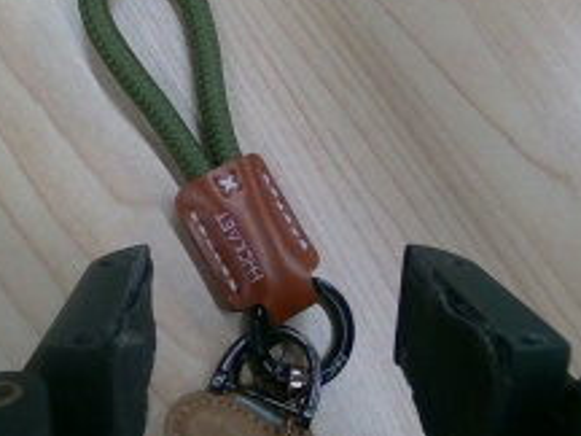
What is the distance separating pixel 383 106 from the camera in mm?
164

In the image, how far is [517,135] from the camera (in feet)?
0.565

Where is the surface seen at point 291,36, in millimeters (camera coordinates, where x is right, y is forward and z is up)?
(0, 162, 48)

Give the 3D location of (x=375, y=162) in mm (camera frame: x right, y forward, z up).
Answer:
(22, 161, 14)

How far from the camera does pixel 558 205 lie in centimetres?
17.1

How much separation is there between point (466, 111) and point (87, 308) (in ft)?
0.413

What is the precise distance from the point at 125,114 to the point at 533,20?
0.120m

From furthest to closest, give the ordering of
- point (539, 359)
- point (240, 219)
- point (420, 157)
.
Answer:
1. point (420, 157)
2. point (240, 219)
3. point (539, 359)

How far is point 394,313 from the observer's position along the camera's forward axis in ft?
0.506

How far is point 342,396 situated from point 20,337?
0.265 ft

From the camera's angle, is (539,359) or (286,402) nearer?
(539,359)

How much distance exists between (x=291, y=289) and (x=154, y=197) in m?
0.041

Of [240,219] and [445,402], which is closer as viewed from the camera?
[445,402]

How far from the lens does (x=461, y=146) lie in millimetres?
168

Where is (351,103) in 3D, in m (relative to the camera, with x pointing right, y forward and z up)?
(0.016, 0.162, 0.030)

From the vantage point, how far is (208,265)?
13.7 centimetres

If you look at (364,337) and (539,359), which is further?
(364,337)

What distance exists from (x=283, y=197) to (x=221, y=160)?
1.8cm

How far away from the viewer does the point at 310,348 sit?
14.1 cm

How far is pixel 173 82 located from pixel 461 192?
0.083 m

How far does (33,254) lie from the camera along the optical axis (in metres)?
0.135

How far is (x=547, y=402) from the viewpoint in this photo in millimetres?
75

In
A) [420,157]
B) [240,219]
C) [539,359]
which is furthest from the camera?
[420,157]
